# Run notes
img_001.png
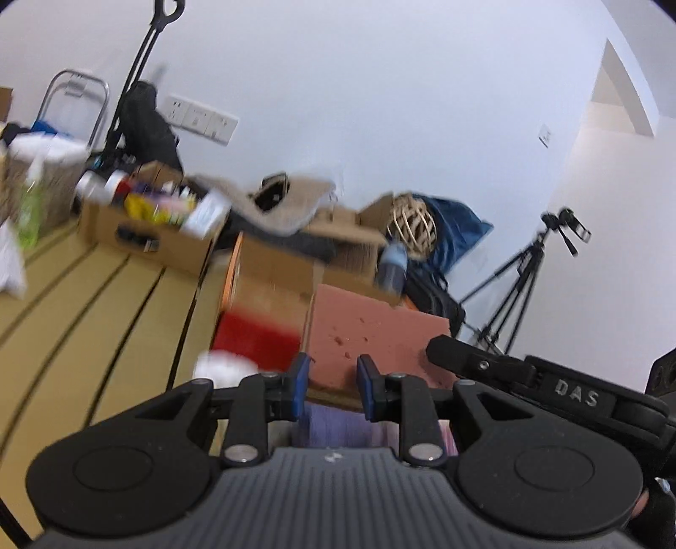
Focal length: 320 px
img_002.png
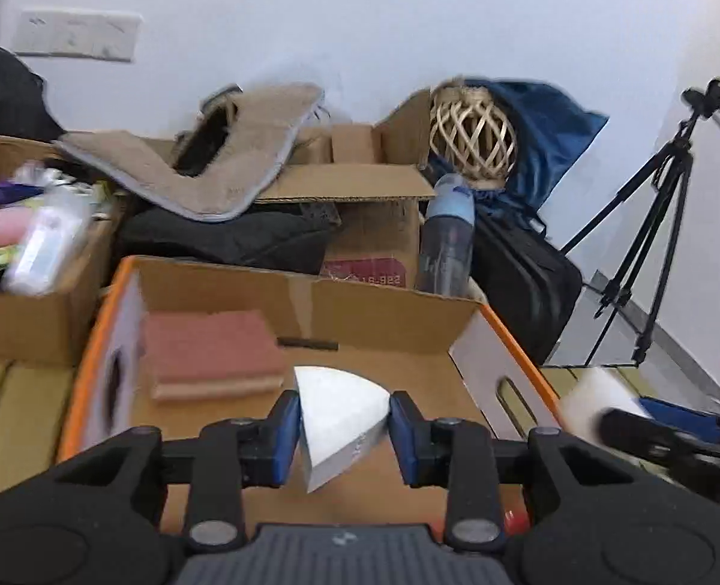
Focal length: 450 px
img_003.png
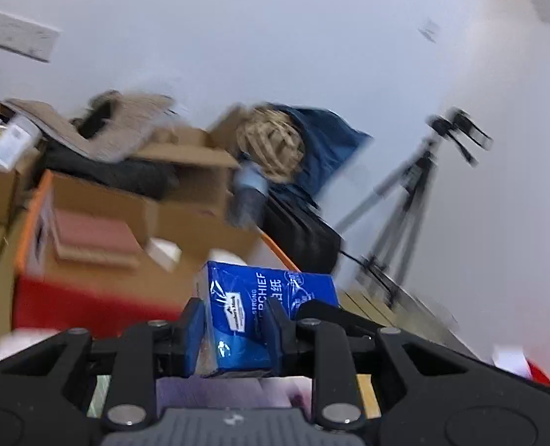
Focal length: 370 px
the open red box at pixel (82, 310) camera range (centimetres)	24
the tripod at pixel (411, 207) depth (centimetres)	120
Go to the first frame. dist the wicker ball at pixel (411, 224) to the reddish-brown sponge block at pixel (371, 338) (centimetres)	87
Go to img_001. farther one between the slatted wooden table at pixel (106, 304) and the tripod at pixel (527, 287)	tripod
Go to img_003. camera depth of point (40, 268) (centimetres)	31
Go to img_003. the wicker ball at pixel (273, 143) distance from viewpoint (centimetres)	99
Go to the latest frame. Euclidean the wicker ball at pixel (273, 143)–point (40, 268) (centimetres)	76
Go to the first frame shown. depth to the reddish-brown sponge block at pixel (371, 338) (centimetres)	18
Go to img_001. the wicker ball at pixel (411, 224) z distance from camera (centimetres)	99
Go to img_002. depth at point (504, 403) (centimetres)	38
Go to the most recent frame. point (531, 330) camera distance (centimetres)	128
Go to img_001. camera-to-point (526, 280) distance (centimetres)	105
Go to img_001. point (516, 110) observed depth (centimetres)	104
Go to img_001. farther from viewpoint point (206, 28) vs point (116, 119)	point (206, 28)
